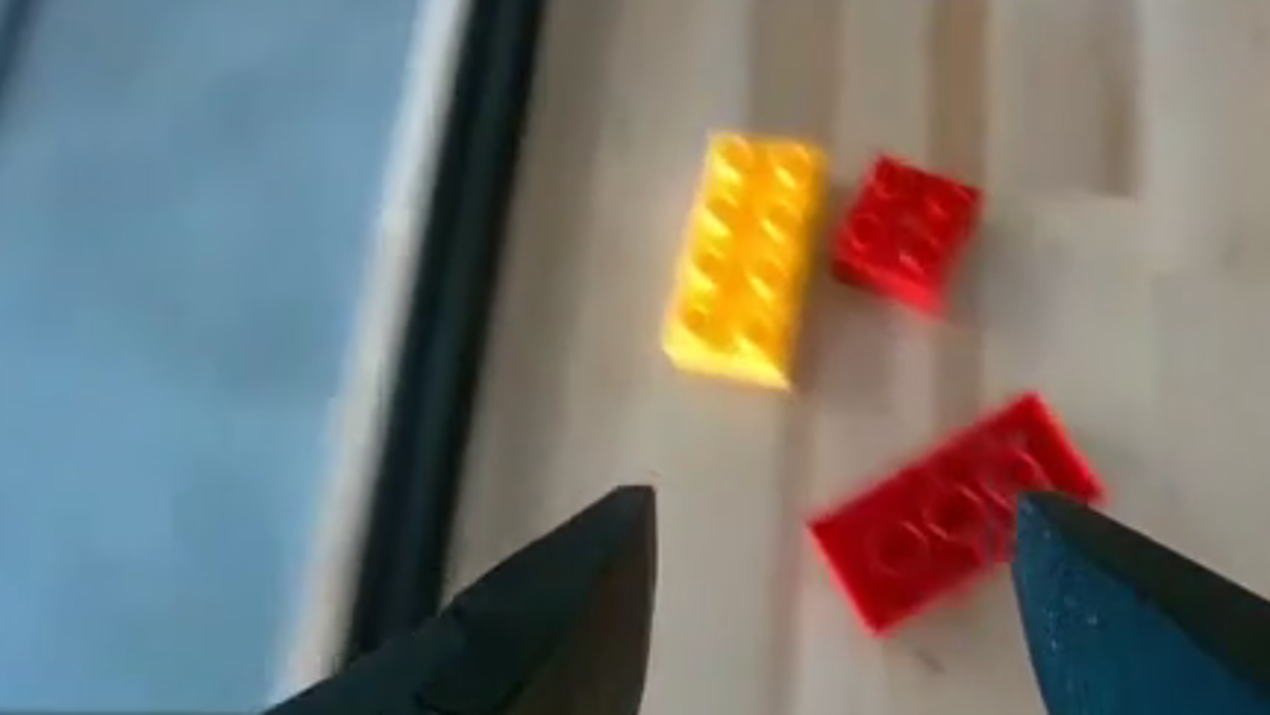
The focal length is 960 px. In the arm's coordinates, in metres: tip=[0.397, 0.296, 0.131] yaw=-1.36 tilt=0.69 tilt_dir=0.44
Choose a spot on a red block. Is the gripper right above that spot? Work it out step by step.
Red block: pixel (918, 534)
Spot straight below the gripper: (909, 615)
Gap right in the picture: about 0.003 m
Gap up in the picture: about 0.019 m
Picture right, in the arm's axes = (cos(yaw), sin(yaw)) = (cos(-1.36), sin(-1.36)) = (0.209, -0.978)
Picture up, in the arm's axes = (-sin(yaw), cos(yaw)) = (0.978, 0.209)
Move = gap right * picture right + gap up * picture up = 0.003 * (0.209, -0.978) + 0.019 * (0.978, 0.209) = (0.019, 0.001) m
Goal = tip + move = (0.397, 0.296) + (0.019, 0.001) = (0.416, 0.297) m
Distance to move = sqrt(0.019^2 + 0.001^2) = 0.019 m
Lined up (within 0.02 m)? 0.019 < 0.02, so yes
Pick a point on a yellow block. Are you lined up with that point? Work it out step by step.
Yellow block: pixel (742, 275)
Spot straight below the gripper: (909, 615)
Gap right in the picture: about -0.039 m
Gap up in the picture: about 0.088 m
Picture right, in the arm's axes = (cos(yaw), sin(yaw)) = (cos(-1.36), sin(-1.36)) = (0.209, -0.978)
Picture up, in the arm's axes = (-sin(yaw), cos(yaw)) = (0.978, 0.209)
Move = gap right * picture right + gap up * picture up = -0.039 * (0.209, -0.978) + 0.088 * (0.978, 0.209) = (0.078, 0.057) m
Goal = tip + move = (0.397, 0.296) + (0.078, 0.057) = (0.475, 0.353) m
Distance to move = sqrt(0.078^2 + 0.057^2) = 0.097 m
Lined up (within 0.02 m)? 0.097 >= 0.02, so no
